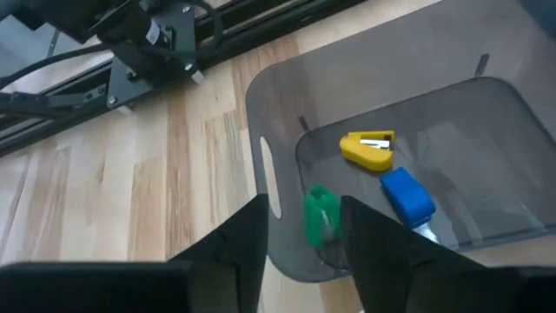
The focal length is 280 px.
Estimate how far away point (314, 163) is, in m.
0.24
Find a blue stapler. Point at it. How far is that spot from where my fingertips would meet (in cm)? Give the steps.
Where the fingertips would meet: pixel (306, 205), depth: about 10.9 cm
Blue stapler: pixel (407, 193), depth: about 18.1 cm
Ahead = object depth - fingertip depth = 18.1 - 10.9 = 7.2 cm
Right of the fingertips: about 7.1 cm
Down from the fingertips: about 0.5 cm
Straight-line distance = sqrt(ahead^2 + right^2 + down^2) = sqrt(7.2^2 + 7.1^2 + 0.5^2) = 10.1 cm
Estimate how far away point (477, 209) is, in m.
0.18
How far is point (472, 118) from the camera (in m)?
0.21
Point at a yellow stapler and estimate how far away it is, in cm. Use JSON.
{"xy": [367, 149], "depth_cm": 20.5}
